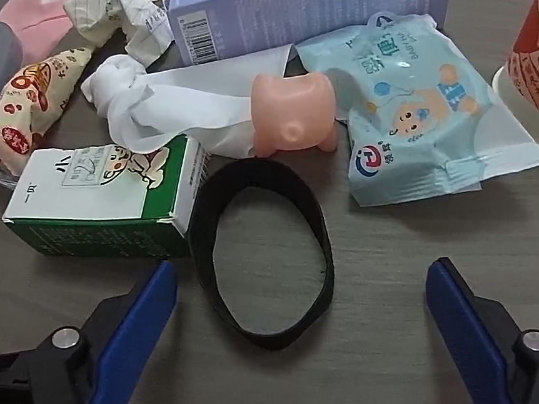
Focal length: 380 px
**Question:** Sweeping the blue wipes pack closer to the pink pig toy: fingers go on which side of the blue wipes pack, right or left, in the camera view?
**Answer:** right

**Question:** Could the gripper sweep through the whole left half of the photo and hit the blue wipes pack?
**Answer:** no

